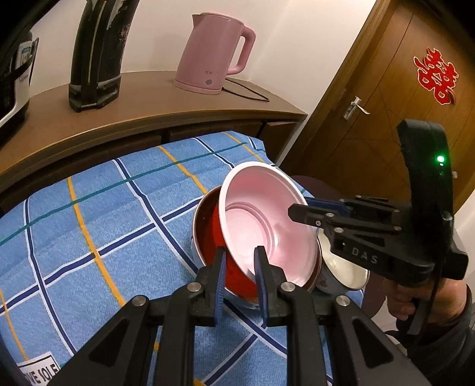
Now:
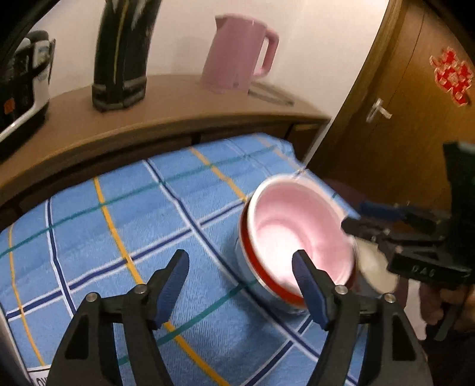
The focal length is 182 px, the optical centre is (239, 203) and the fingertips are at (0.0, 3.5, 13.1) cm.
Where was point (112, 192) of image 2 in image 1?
[83, 190]
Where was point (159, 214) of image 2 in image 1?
[124, 210]
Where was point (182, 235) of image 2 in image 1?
[146, 230]
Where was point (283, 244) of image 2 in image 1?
[247, 232]
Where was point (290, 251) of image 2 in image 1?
[253, 240]
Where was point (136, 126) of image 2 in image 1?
[108, 125]
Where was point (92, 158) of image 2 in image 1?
[66, 158]
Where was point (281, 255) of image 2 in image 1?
[245, 244]
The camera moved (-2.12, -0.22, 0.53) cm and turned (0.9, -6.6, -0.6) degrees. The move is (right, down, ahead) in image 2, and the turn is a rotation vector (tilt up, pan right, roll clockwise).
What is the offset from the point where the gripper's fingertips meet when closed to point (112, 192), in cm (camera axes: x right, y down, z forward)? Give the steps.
In image 1: (83, 190)
Lens distortion: too large to triangulate
Depth by eye ≈ 18.4 cm
Right of the camera ≈ -15.5 cm
Down from the camera ≈ -1.4 cm
From the fingertips = (right, down, depth) - fingertips = (-15.5, -1.4, 18.4) - (0.0, 3.5, 13.1) = (-15.5, -4.9, 5.3) cm
If I closed now, would that point be between the fingertips? no
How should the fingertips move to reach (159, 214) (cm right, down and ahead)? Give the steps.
In image 1: (124, 210)
Lens distortion: too large to triangulate
Depth by eye ≈ 18.9 cm
Right of the camera ≈ -8.9 cm
Down from the camera ≈ 1.2 cm
From the fingertips = (right, down, depth) - fingertips = (-8.9, 1.2, 18.9) - (0.0, 3.5, 13.1) = (-8.9, -2.3, 5.8) cm
If I closed now, would that point be between the fingertips? no
